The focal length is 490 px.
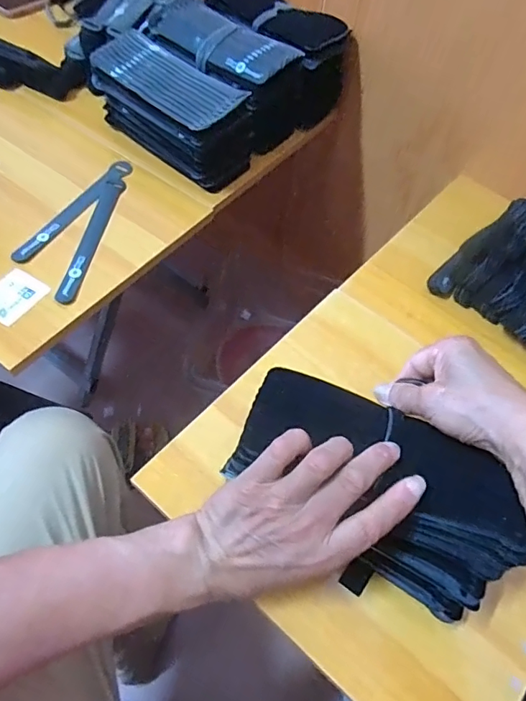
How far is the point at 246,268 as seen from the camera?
1.064m

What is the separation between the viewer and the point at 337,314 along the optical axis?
1.699 ft

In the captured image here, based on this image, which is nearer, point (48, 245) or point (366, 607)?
point (366, 607)

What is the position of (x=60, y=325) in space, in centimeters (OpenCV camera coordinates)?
(-20.5, -2.5, 49.6)

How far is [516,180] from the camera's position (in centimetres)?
63.8

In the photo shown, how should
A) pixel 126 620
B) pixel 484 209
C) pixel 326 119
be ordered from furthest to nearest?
1. pixel 326 119
2. pixel 484 209
3. pixel 126 620

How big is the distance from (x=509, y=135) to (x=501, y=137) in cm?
1.0

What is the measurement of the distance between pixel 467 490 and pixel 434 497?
0.024 m

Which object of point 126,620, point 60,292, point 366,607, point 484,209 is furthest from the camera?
point 484,209

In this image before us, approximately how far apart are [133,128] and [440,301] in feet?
1.479

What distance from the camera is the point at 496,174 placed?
0.655 m

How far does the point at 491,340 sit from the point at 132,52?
0.558 metres

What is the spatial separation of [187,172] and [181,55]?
0.162 meters

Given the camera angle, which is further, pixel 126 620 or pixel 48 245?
pixel 48 245

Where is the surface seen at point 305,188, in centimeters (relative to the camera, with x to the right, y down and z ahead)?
(8.7, -33.4, 100.7)

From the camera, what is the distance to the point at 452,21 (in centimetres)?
59.3

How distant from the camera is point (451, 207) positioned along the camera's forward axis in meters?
0.645

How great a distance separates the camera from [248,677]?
75.6 cm

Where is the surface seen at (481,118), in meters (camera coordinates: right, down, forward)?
(0.283, -0.301, 0.636)

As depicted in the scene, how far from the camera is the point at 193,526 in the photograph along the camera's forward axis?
0.337 meters

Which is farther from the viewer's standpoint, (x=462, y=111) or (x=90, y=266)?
(x=462, y=111)

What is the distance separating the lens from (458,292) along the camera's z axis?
1.782 ft

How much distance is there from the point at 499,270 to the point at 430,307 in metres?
0.079
